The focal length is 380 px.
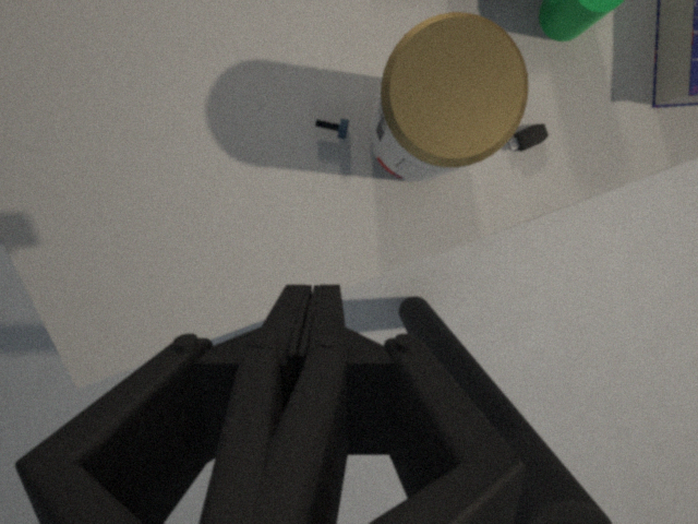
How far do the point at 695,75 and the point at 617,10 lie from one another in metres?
0.075

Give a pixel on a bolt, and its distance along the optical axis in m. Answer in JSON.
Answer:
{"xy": [335, 127], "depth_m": 0.285}

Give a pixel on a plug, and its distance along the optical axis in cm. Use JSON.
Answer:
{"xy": [528, 138], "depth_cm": 28.6}

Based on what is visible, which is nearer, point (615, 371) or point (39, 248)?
point (39, 248)

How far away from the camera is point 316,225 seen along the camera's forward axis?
30.4cm

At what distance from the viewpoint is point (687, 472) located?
114.2 cm

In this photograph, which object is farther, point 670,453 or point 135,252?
point 670,453

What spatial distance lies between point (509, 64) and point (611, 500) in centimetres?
146.8

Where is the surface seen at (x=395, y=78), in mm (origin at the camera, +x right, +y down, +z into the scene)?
(23, -90, 184)

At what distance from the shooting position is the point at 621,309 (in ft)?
3.516

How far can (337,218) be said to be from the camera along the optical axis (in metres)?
0.303

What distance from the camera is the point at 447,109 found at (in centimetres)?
18.6

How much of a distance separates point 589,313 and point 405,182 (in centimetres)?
102.7

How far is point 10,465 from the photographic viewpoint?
1139 mm

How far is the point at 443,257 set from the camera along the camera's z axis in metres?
1.051

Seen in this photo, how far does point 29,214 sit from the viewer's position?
0.993ft

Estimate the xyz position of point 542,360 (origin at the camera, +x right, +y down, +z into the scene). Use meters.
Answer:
(0.562, 0.286, 1.093)

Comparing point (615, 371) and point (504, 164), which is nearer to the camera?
point (504, 164)

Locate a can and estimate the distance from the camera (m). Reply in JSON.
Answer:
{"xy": [447, 97], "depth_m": 0.185}

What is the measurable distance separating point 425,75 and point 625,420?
134.3 cm
